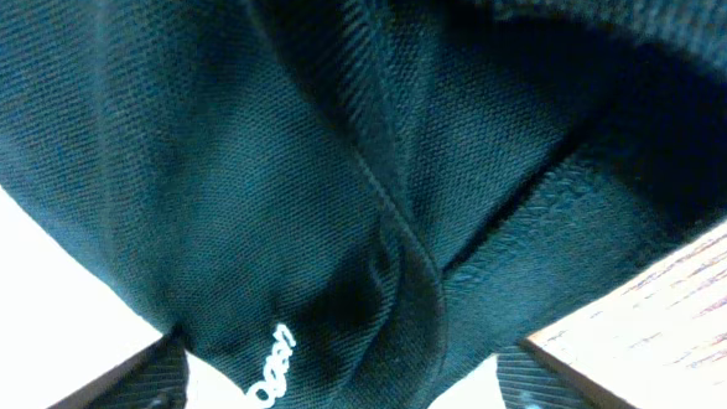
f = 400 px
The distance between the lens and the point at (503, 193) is 71 mm.
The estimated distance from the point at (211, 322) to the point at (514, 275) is 67 mm.
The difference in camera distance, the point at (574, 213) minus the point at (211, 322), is -23 mm.
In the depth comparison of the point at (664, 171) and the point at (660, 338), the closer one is the point at (664, 171).
